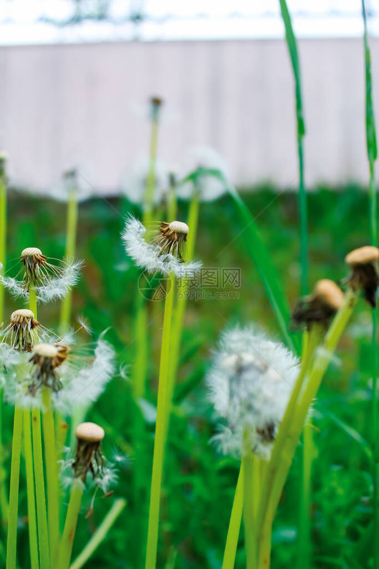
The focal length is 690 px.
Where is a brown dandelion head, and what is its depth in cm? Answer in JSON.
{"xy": [89, 450], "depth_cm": 24.8}
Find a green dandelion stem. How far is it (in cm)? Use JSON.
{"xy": [301, 416], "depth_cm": 24.0}
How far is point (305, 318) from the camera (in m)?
0.234
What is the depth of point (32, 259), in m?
0.265
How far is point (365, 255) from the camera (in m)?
0.228
